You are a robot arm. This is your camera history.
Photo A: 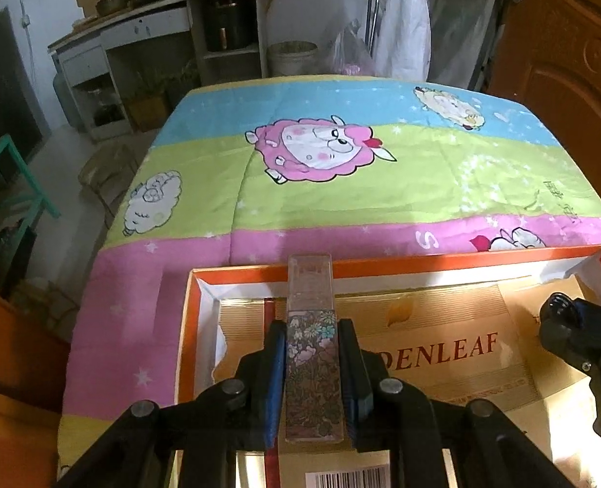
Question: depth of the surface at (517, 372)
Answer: 12.9 centimetres

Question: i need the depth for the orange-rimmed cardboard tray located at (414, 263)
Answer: 15.1 centimetres

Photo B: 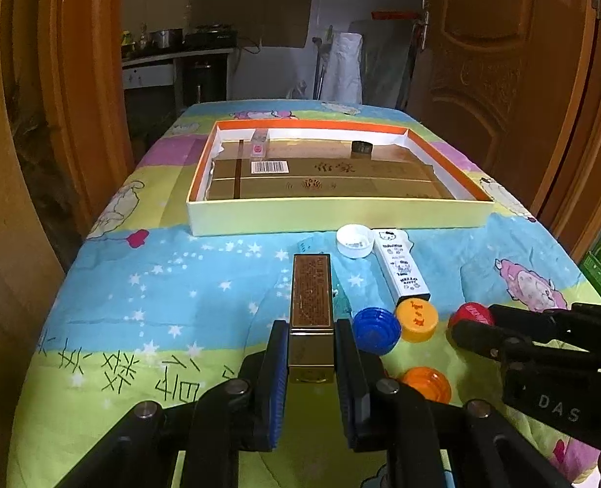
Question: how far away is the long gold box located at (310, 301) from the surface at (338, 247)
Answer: 12.1 centimetres

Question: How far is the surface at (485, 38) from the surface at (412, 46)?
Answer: 56.7 centimetres

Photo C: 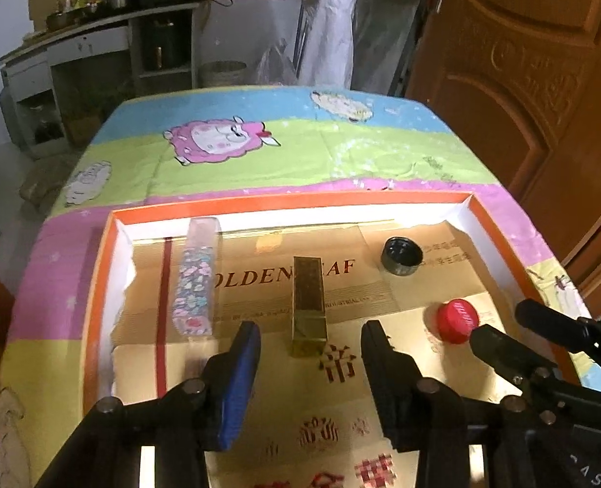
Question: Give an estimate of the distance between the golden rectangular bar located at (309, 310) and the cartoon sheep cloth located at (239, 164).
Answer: 18.3 centimetres

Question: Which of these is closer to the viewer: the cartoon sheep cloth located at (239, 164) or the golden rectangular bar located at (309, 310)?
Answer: The golden rectangular bar

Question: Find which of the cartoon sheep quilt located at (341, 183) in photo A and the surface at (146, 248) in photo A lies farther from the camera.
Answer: The cartoon sheep quilt located at (341, 183) in photo A

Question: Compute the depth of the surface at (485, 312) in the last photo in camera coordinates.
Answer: 19.0 centimetres

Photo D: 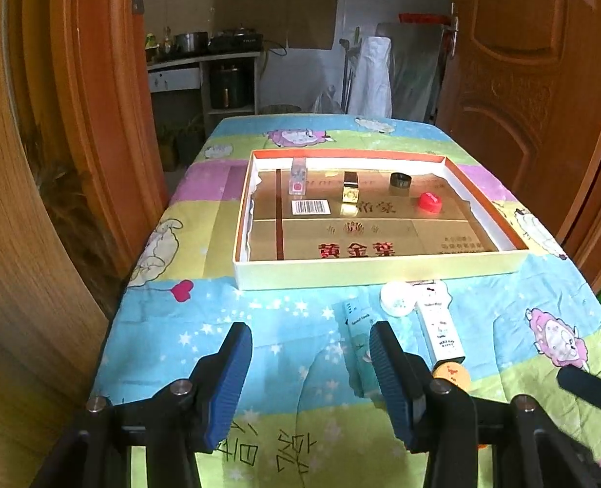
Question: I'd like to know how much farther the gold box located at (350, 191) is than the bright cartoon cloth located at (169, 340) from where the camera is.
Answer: 13.0 centimetres

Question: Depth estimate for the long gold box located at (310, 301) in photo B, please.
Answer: 12.3 centimetres

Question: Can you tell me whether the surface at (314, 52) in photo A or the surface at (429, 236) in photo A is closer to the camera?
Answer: The surface at (429, 236) in photo A

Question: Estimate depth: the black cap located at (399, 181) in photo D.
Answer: 38.6 centimetres

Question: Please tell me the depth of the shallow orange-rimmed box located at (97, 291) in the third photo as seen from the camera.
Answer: 14.5 centimetres

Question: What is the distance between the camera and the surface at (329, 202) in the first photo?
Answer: 21.9 centimetres

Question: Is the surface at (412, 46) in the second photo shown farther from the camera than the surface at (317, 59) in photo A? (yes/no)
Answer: No

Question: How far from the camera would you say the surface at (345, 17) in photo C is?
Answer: 102.1 centimetres

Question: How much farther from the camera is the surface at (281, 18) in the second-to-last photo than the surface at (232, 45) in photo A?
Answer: 27.4 centimetres

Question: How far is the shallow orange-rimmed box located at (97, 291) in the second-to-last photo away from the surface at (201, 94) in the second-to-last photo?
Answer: 36.6 centimetres

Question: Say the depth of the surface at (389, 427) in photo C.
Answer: 7.1 centimetres

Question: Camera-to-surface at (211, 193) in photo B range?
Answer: 29.1 centimetres

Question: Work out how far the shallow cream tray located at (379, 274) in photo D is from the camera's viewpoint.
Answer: 25.0 centimetres

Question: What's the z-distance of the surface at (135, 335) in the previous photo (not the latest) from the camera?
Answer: 15.4 centimetres

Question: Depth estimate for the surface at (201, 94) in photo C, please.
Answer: 40.3 centimetres

